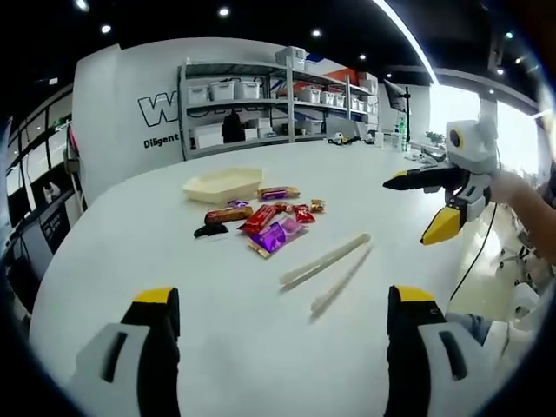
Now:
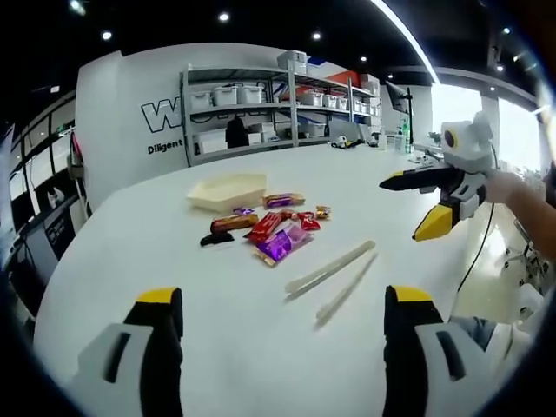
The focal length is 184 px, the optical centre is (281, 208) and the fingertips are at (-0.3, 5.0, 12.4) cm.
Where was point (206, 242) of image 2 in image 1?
[200, 234]
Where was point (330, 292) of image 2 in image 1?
[325, 284]
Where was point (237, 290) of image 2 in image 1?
[231, 282]
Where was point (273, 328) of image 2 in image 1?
[267, 320]
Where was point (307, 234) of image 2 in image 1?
[302, 227]
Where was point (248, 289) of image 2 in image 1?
[241, 281]
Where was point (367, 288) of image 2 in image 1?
[361, 281]
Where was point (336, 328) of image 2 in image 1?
[331, 321]
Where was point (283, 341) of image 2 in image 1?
[278, 334]
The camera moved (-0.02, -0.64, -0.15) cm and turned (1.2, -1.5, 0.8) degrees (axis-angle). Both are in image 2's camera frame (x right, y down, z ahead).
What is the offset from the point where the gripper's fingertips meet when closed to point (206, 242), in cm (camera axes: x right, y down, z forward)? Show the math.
In image 1: (200, 234)
Lens distortion: small
Corrected for the turn = (200, 234) rotated by (-1.2, 1.5, -0.8) degrees = (206, 239)
Parallax in y = 239 − 242 = -3 px, too small to triangulate
Depth by eye ≈ 26.2 cm
Right of the camera ≈ -11.6 cm
Down from the camera ≈ 5.2 cm
Offset = (right, down, depth) − fingertips = (-11.6, 5.2, 26.2) − (-0.3, 5.0, 12.4) = (-11.3, 0.2, 13.8) cm
Would the fingertips close on that exact spot? no
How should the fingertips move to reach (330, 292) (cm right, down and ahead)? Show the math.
In image 1: (325, 284)
Lens distortion: small
Corrected for the turn = (325, 284) rotated by (-1.2, 1.5, -0.8) degrees = (332, 288)
Parallax in y = 288 − 292 = -4 px, too small to triangulate
Depth by eye ≈ 17.7 cm
Right of the camera ≈ 5.2 cm
Down from the camera ≈ 9.0 cm
Offset = (right, down, depth) − fingertips = (5.2, 9.0, 17.7) − (-0.3, 5.0, 12.4) = (5.5, 4.0, 5.3) cm
Would the fingertips close on that exact spot? no
